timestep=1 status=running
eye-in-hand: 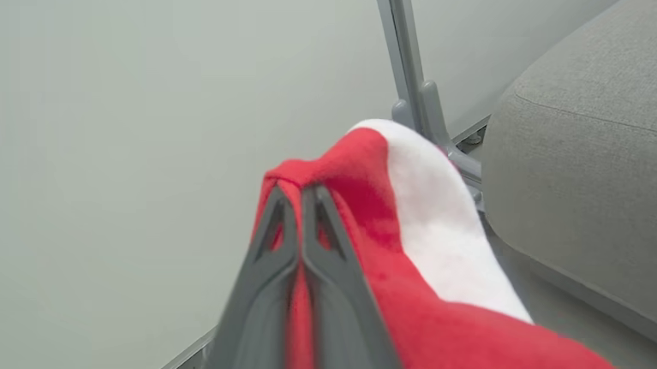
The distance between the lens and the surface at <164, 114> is 54.1 cm.
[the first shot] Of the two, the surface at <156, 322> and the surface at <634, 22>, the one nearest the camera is the surface at <634, 22>.
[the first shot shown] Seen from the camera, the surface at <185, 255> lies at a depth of 62.9 cm.
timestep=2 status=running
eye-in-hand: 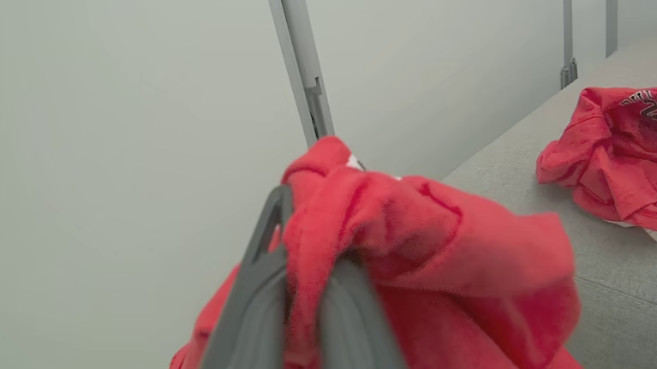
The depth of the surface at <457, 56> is 106.3 cm.
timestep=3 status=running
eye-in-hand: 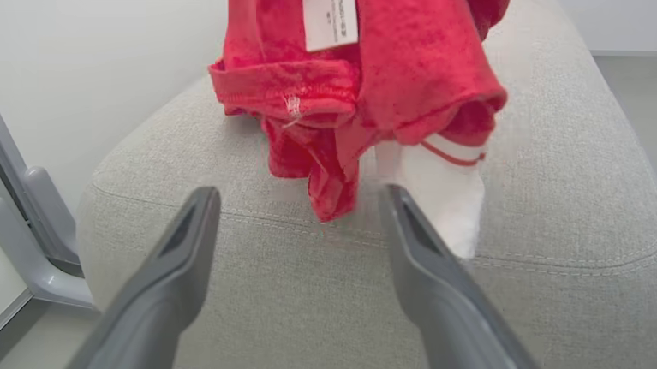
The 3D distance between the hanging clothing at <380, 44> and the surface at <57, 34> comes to 69.4 cm.
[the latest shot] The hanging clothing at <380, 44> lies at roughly 15.7 cm from the camera.
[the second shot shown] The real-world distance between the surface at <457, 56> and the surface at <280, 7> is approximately 55.2 cm.
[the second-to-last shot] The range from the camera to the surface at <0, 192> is 47.5 cm.
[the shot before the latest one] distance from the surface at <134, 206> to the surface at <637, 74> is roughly 90.8 cm
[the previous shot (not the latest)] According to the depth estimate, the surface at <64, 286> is 54.2 cm from the camera.
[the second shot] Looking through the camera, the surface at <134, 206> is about 58.7 cm away.
